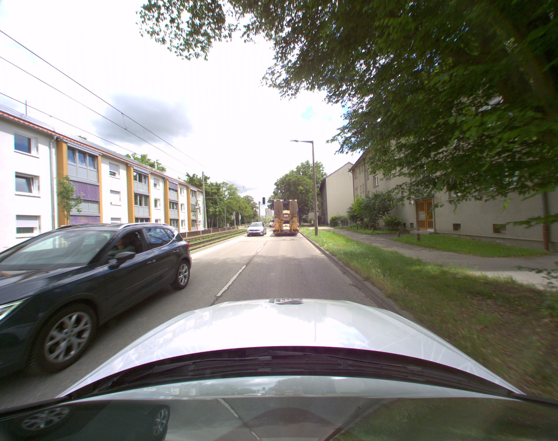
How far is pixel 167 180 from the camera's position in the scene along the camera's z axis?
95.3 feet

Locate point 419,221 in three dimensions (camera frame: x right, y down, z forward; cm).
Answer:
(955, 12, 1461)

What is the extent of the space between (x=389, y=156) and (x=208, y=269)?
19.4 ft

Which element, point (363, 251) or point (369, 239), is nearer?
point (363, 251)

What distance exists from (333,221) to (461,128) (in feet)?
113

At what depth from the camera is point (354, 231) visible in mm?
20905

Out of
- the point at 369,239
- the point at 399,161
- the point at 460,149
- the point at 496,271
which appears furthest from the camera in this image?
the point at 369,239

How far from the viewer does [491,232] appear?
8.90m

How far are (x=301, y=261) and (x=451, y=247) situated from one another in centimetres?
592

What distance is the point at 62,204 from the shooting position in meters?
13.2

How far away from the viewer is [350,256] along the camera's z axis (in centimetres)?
700

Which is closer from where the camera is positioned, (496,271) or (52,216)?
(496,271)

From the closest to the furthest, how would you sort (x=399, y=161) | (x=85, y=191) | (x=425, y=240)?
1. (x=399, y=161)
2. (x=425, y=240)
3. (x=85, y=191)

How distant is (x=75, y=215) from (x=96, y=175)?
4.12m

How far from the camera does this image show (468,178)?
10.1 feet

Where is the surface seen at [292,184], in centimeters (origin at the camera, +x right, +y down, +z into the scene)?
(178, -665, 4047)

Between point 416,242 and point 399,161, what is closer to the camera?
point 399,161

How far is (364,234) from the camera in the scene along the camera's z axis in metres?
16.5

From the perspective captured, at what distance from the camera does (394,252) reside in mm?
7468

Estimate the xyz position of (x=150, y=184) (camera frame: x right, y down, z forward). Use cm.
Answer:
(-1654, -429, 2611)

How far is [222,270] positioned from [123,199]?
21.2 m

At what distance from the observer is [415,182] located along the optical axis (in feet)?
14.8

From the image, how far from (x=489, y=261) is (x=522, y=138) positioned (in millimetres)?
5591
